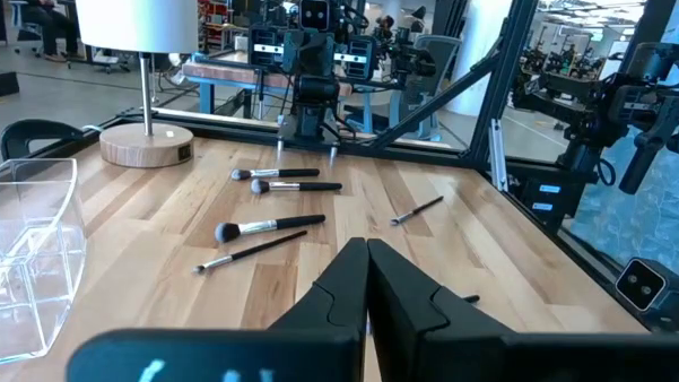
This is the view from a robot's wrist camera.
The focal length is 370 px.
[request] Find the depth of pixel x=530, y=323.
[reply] 36.1 centimeters.
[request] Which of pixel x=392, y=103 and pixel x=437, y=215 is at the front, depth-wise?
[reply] Pixel x=437, y=215.
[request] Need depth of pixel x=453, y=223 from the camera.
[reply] 54.3 centimeters.
